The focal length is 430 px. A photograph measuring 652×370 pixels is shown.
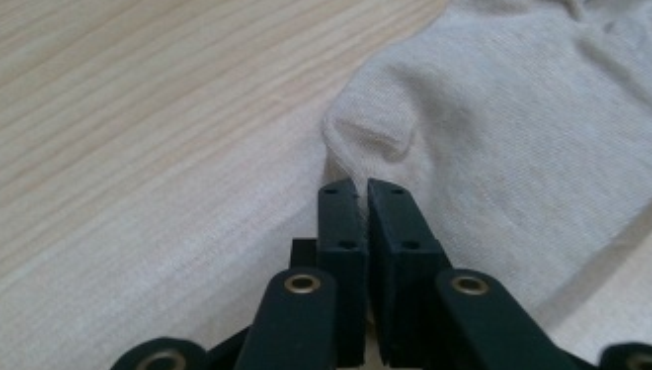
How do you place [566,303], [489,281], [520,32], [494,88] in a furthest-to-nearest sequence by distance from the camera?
1. [520,32]
2. [494,88]
3. [566,303]
4. [489,281]

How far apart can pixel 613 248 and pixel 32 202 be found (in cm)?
15.6

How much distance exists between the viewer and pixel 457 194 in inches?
4.39

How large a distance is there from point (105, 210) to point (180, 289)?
1.34 inches

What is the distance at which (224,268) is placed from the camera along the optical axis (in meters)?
0.116

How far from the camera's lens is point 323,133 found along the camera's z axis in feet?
0.413

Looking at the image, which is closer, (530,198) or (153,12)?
(530,198)

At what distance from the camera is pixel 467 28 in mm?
150

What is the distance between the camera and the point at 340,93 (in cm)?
13.5

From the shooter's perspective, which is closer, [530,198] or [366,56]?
[530,198]

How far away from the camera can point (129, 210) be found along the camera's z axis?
0.123 metres

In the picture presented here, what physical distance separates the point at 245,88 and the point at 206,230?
0.051 meters

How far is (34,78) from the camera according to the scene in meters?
0.145

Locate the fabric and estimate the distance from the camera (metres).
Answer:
[542,103], 0.127 metres

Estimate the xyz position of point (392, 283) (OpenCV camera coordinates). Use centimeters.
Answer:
(1.2, 1.8, 7.7)

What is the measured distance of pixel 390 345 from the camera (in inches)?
3.10

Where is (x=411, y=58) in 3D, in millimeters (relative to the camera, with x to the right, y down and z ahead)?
(26, -39, 134)

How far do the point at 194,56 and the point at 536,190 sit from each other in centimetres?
11.7
